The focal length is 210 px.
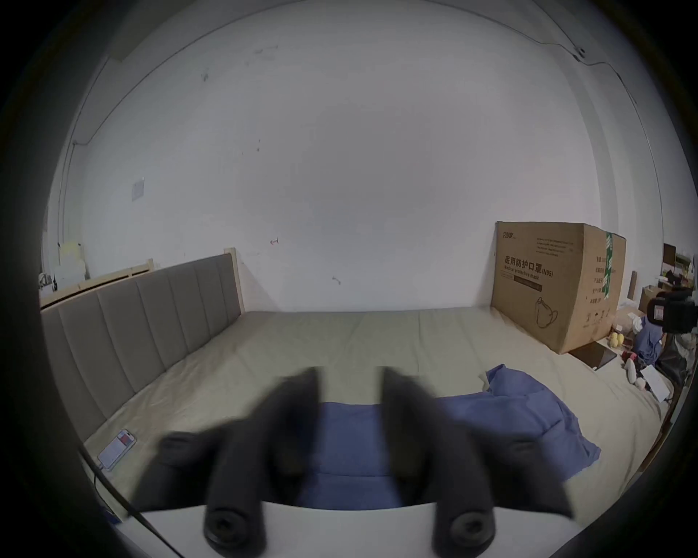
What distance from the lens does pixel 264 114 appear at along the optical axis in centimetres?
88.3

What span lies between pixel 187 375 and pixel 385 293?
0.979 meters

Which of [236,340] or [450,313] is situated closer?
[236,340]

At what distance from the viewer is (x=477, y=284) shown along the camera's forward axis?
1.051 meters

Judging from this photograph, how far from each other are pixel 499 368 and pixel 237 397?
2.506ft

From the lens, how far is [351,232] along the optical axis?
1027 mm

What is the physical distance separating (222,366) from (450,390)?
2.393ft

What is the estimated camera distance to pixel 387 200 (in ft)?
3.212

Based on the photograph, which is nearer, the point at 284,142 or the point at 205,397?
the point at 205,397

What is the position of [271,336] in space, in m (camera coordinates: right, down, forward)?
(-0.339, 0.247, 0.825)

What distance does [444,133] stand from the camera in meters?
0.866

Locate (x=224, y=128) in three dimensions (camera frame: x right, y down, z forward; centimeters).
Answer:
(-79.2, -95.5, 90.5)

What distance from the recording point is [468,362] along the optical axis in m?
0.573

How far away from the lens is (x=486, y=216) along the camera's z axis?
958 millimetres

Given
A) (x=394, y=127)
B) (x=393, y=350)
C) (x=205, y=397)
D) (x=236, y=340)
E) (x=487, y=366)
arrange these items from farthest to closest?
(x=394, y=127), (x=236, y=340), (x=393, y=350), (x=487, y=366), (x=205, y=397)

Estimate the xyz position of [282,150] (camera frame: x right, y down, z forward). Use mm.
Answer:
(-364, -702, 940)

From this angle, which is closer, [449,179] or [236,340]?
[236,340]

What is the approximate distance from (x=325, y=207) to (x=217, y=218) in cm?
66.6

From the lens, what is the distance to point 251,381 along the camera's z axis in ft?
1.743

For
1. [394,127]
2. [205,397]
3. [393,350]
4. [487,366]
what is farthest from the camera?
[394,127]

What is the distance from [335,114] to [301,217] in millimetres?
614

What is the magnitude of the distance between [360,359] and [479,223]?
0.951 meters

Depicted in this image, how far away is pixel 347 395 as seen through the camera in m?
0.490
